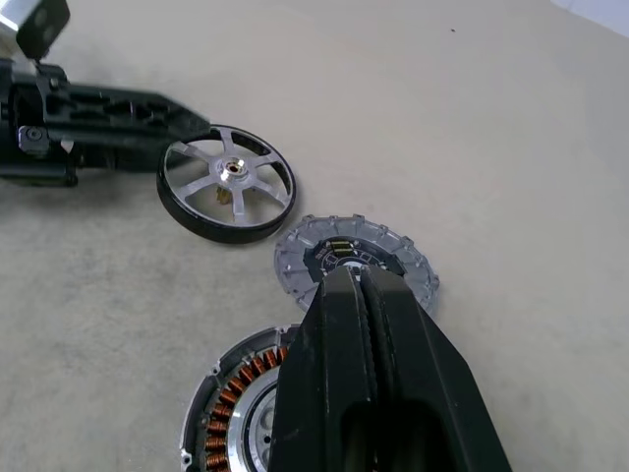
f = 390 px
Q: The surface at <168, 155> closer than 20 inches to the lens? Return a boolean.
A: true
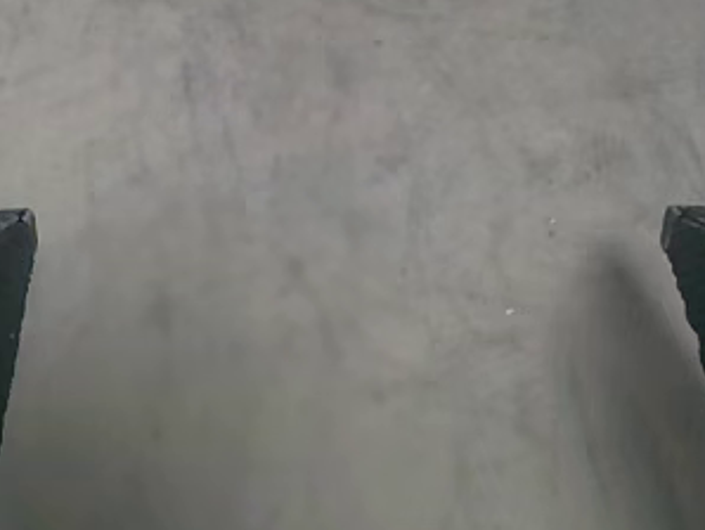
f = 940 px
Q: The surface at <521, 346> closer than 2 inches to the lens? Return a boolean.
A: false
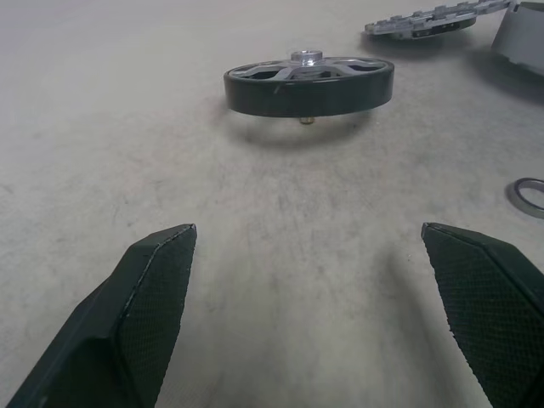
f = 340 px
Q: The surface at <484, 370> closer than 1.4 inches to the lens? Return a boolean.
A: false
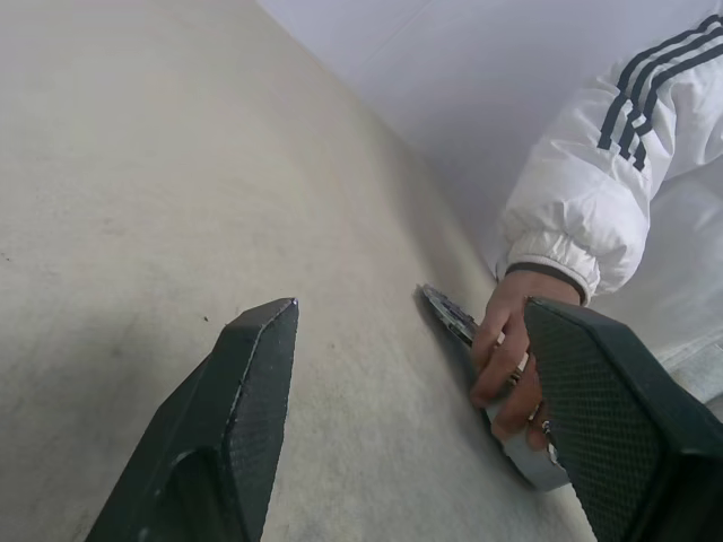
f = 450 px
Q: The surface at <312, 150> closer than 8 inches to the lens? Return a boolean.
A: false
